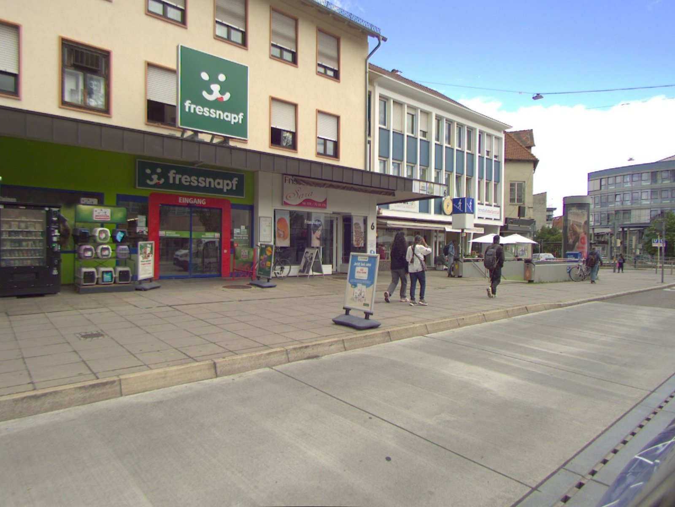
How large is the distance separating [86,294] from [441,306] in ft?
25.8

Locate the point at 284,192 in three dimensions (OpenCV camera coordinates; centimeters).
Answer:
(-182, -204, 1431)

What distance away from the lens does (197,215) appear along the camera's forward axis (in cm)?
1793

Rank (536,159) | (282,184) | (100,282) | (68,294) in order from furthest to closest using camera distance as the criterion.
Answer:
(536,159) → (282,184) → (100,282) → (68,294)

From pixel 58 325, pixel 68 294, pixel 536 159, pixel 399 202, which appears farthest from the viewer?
pixel 536 159

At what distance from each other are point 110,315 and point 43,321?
96 centimetres

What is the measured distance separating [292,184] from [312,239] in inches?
84.0

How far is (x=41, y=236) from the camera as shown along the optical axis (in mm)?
8642

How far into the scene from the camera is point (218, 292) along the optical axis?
9983mm

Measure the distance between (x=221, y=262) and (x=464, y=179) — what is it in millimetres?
19590

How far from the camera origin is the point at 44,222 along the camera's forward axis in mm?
8764

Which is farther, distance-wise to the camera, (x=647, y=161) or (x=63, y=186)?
(x=647, y=161)

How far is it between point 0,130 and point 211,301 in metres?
5.12

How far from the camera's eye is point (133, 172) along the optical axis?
11.3 meters

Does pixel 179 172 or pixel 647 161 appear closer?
pixel 179 172

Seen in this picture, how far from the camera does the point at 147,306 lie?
25.6 feet

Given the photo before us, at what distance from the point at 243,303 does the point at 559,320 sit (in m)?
6.54

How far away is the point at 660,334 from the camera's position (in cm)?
800

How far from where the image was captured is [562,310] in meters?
10.2

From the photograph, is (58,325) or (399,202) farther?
(399,202)

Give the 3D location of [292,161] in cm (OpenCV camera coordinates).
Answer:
(-136, -263, 1236)

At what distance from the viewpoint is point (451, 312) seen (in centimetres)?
852

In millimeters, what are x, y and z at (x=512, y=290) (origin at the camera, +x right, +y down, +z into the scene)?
(5545, 1117, 13703)
